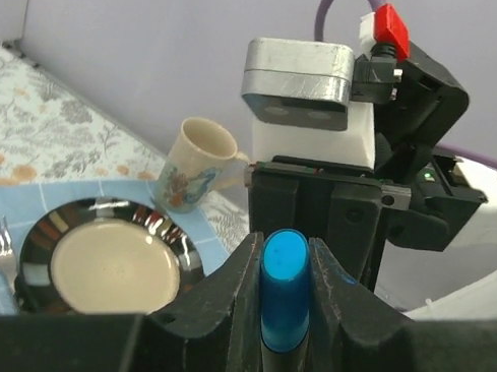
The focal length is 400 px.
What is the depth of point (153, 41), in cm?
68.2
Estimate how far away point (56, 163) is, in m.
0.589
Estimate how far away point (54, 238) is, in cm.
48.4
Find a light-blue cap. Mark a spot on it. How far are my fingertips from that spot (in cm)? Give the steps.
Where the fingertips would meet: pixel (285, 245), depth ≈ 14.9 cm
Light-blue cap: pixel (287, 259), depth ≈ 12.0 cm
Ahead = object depth − fingertip depth = 12.0 − 14.9 = -2.9 cm
Right of the fingertips ≈ 0.1 cm
Down from the fingertips ≈ 0.1 cm
Total distance = √(ahead² + right² + down²) = √((-2.9)² + 0.1² + 0.1²) = 2.9 cm
